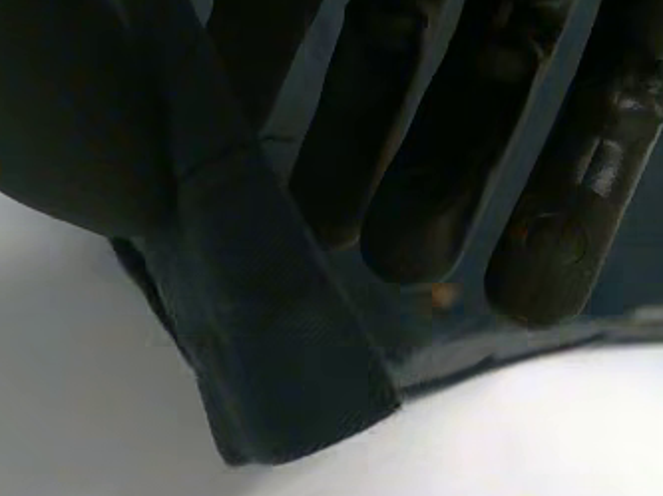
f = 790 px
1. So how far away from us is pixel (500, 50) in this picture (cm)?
12.4 cm
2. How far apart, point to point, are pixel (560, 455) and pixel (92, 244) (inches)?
6.7 in
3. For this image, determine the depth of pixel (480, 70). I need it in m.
0.124 m
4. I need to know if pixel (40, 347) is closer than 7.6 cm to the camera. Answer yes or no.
no
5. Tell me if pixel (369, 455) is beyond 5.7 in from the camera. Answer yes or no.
yes
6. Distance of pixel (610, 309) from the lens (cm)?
31.0 cm
